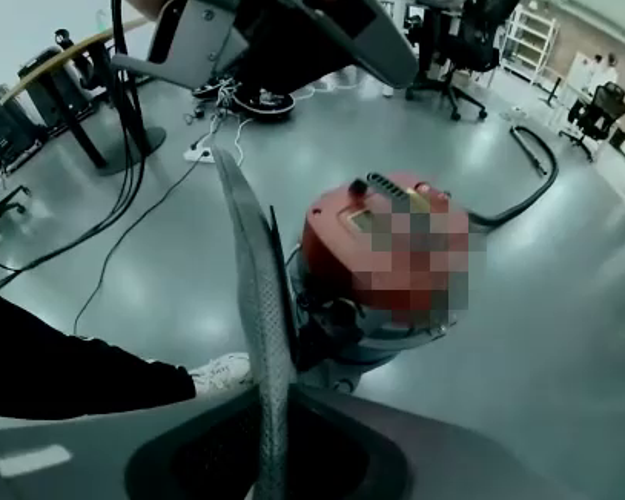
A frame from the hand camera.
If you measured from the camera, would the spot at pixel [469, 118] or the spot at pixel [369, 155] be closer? the spot at pixel [369, 155]
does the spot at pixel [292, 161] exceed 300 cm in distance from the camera no
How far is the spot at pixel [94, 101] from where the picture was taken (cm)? about 252.9 cm
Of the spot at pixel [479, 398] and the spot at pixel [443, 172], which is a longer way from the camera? the spot at pixel [443, 172]
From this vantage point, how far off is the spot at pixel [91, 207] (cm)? about 94.4 cm
